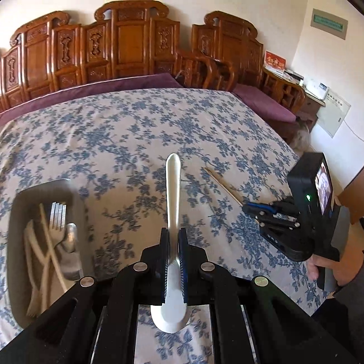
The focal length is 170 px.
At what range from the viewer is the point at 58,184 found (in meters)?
0.21

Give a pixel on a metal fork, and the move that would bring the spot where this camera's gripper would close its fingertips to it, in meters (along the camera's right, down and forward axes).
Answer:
(58,215), offset (-0.171, 0.005, 0.069)

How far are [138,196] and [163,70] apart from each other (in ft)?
3.84

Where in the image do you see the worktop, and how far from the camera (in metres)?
(118, 134), 0.381 metres

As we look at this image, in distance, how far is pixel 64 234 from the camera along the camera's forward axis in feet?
0.64

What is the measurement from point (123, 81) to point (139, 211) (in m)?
1.04

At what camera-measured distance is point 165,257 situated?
8.6 centimetres

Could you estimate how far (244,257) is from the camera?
0.23m

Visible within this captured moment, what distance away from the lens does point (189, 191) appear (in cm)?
30.2

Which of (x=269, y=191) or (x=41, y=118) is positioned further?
(x=41, y=118)

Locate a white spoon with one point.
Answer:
(173, 201)

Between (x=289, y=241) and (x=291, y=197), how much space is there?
0.10 m

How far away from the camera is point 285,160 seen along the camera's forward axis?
424 mm

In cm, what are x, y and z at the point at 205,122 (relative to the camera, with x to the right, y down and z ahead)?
(6.8, -16.8, 46.7)

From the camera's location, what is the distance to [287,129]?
41.98 inches

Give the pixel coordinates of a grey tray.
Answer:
(14, 213)

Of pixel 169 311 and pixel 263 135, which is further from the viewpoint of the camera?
pixel 263 135

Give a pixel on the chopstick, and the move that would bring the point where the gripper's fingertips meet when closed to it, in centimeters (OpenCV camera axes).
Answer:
(223, 185), offset (8.5, -3.5, 19.4)

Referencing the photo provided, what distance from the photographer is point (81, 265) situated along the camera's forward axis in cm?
14.7

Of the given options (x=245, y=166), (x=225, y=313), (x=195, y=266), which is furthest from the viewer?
(x=245, y=166)

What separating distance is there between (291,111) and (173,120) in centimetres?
116.5

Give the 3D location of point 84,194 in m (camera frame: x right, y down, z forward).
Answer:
(-0.169, 0.021, 0.263)
